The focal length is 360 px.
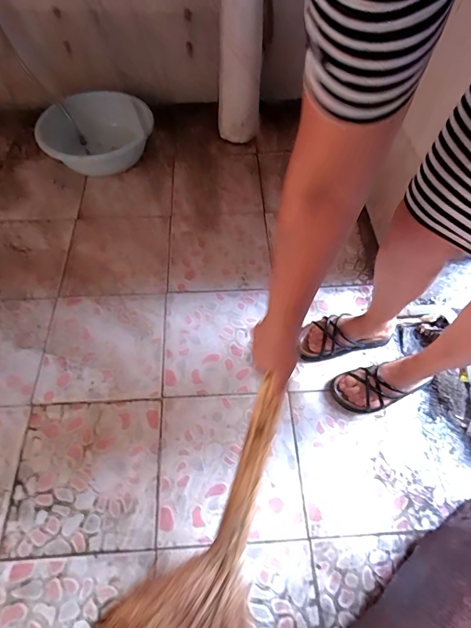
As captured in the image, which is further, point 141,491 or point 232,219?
point 232,219

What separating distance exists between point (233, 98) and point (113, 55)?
0.484m

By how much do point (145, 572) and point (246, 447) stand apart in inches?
13.29

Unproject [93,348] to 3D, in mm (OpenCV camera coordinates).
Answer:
(-356, 87, 888)

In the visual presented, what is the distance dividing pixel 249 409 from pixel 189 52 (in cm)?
125.7

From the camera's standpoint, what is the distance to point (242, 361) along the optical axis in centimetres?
87.9

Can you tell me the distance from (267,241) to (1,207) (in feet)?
2.843

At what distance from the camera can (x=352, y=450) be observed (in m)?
0.785

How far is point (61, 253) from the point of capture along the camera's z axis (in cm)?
103.9

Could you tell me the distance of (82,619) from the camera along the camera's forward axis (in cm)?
63.0

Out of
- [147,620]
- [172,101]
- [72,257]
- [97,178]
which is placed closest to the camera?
[147,620]

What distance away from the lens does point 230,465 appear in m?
0.760

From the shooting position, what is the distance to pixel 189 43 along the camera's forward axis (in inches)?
49.36

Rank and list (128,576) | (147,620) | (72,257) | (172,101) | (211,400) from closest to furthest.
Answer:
(147,620) → (128,576) → (211,400) → (72,257) → (172,101)

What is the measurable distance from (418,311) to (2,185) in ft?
4.482

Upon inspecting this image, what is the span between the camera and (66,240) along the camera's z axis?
3.479ft

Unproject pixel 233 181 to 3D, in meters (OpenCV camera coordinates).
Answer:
(-0.005, -0.449, 1.201)

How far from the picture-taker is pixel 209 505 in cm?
72.0

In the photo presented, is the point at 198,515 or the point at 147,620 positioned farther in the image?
the point at 198,515

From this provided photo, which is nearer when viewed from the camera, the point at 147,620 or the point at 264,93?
the point at 147,620

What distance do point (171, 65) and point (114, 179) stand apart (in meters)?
0.482

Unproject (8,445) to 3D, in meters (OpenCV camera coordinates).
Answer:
(-0.494, 0.287, 0.775)

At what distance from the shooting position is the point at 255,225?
110.8cm
